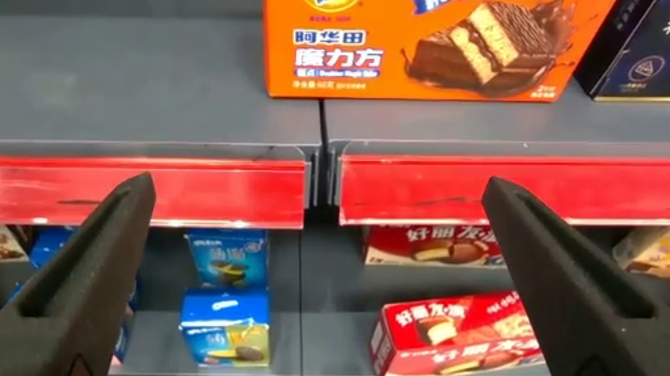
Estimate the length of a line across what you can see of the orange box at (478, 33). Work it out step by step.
Actual size ~ 17.1 cm
Edges: (266, 33), (594, 33)
Size in the image = 594 - 266 = 328 px
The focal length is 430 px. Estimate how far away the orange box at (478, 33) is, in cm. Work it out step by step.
Depth = focal length * actual size / size in the image = 430 * 17.1 / 328 = 22.4 cm
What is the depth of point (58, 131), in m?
0.241
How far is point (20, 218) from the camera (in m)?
0.245
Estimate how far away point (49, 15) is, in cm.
32.7
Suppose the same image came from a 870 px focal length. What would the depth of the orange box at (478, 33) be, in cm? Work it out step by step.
Depth = focal length * actual size / size in the image = 870 * 17.1 / 328 = 45.4 cm
